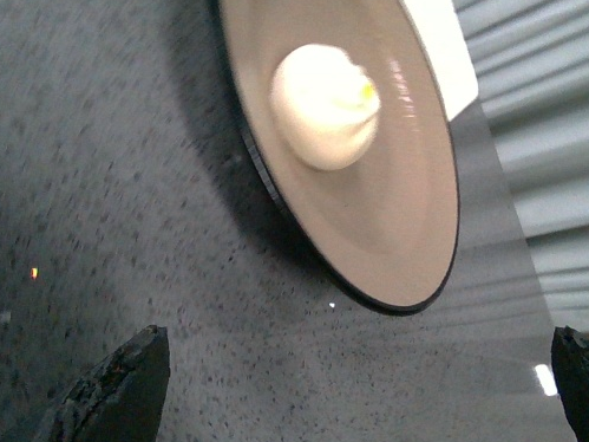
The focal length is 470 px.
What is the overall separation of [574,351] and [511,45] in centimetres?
61.5

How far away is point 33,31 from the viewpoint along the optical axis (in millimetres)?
162

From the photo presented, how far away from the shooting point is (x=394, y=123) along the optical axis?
310 mm

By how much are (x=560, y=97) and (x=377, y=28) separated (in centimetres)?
43.1

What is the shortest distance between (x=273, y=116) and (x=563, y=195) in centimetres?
59.5

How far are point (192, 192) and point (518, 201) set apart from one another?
0.62 metres

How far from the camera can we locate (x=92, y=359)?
0.15 meters

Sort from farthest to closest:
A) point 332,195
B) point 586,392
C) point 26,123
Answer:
1. point 332,195
2. point 26,123
3. point 586,392

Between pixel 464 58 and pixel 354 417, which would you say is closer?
pixel 354 417

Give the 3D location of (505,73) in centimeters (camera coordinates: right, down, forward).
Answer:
(28.2, -19.6, 62.0)

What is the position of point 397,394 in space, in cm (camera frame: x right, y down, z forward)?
(6.5, 10.9, 29.0)

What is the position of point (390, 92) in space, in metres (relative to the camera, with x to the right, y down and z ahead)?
(0.063, -0.084, 0.311)

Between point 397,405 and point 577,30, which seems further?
point 577,30

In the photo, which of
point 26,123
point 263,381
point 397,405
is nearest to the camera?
point 26,123

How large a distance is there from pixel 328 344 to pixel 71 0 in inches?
7.48

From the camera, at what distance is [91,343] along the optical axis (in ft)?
0.49

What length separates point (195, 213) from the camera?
0.644 feet

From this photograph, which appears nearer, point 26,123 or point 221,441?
point 26,123

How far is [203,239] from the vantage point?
0.20 m

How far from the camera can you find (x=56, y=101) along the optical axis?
0.16m

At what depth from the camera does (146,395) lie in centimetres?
8.8

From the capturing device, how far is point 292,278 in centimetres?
23.5

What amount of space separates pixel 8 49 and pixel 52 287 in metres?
0.08
